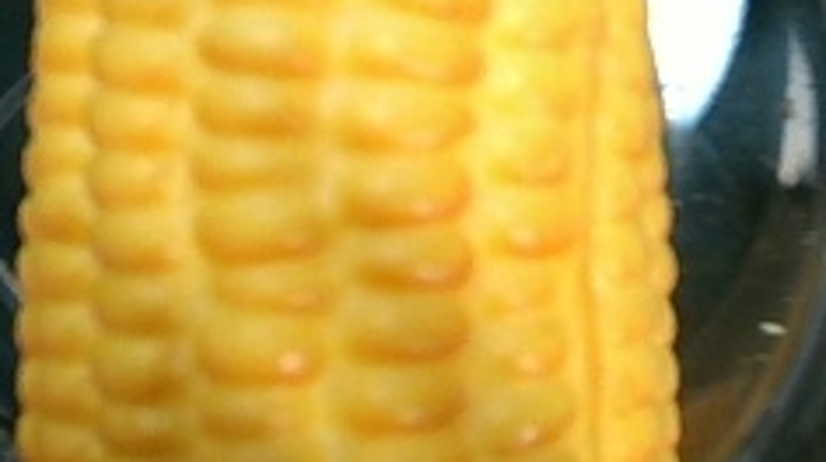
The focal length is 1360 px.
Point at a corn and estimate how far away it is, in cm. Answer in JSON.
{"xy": [348, 383], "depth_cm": 9.3}
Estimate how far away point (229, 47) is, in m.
0.093
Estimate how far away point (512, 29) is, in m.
0.097
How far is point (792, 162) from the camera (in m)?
0.193
